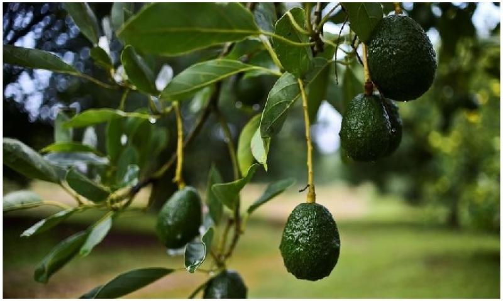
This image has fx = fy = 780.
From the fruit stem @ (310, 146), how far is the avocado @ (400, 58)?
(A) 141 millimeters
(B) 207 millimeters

(A) 141 millimeters

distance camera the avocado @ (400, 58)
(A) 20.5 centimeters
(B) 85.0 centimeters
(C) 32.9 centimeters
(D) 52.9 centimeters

(B) 85.0 centimeters

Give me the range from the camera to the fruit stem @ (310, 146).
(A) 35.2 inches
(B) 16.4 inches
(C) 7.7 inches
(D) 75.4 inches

(A) 35.2 inches

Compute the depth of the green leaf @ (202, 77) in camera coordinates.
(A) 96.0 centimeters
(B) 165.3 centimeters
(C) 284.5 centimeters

(A) 96.0 centimeters

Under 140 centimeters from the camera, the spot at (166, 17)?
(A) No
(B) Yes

(B) Yes

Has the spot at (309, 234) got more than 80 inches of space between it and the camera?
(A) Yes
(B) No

(B) No

